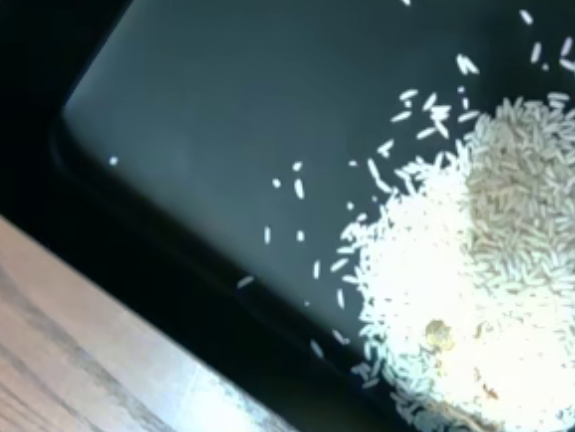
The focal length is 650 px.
What's the camera depth reading for the surface at (458, 299)? Round it. Use a full sentence.

The surface at (458, 299) has a depth from the camera of 22 centimetres.

What's the camera depth reading for the surface at (412, 217)? Round it. Use a full sentence.

From the lens, the surface at (412, 217) is about 22 centimetres away.

Estimate the camera's range to the surface at (285, 32). Round it. Use a full sentence.

The distance from the camera to the surface at (285, 32) comes out to 23 centimetres.

Measure the straight-line distance from the surface at (412, 217) to the surface at (116, 345). Round it. Use a full sentence.

The surface at (412, 217) and the surface at (116, 345) sit about 12 centimetres from each other.

